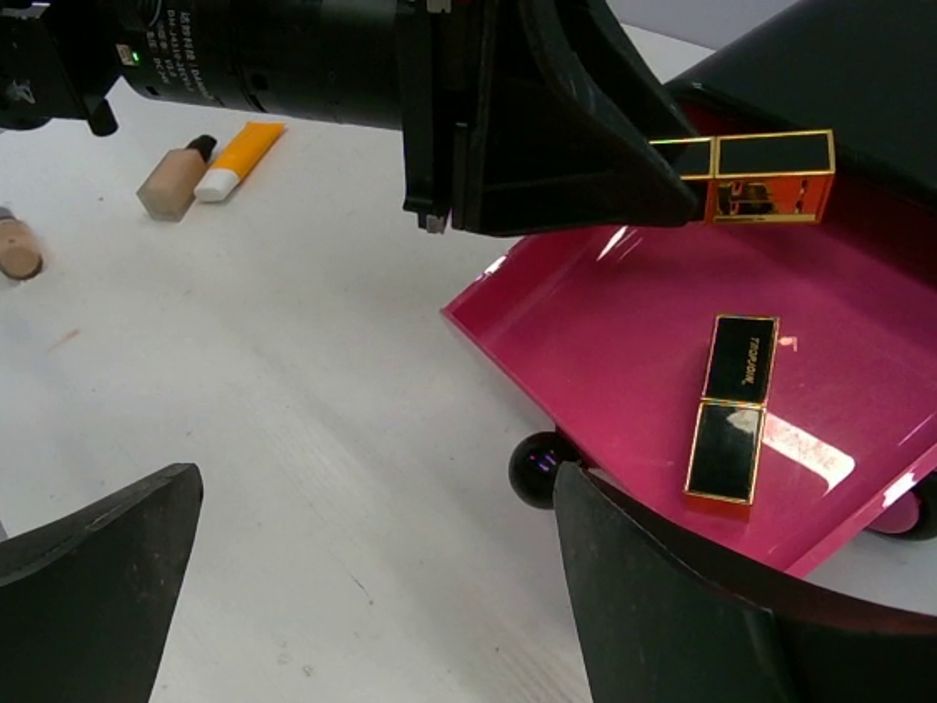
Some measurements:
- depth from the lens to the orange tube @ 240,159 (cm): 61.1
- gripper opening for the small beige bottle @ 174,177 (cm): 3.9
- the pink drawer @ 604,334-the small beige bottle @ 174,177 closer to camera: pink drawer
